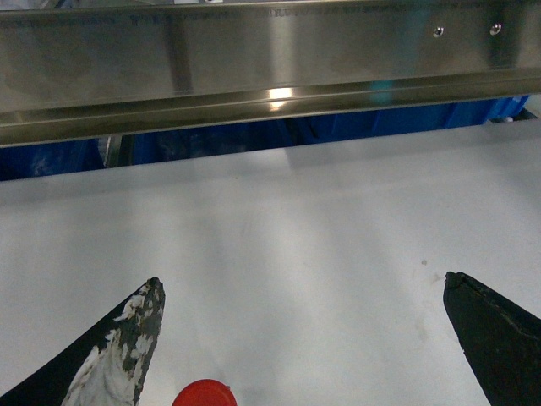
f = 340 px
How far must the arm move sideways so the gripper is aligned with the red button located at (x=205, y=392)? In inches, please. No need to be exact.
The arm's lateral step to align the jaws with the red button located at (x=205, y=392) is 2 in left.
Suppose you drive the end effector forward by 2 in. Would you still come up short of the red button located at (x=205, y=392)? (Y/N)
N
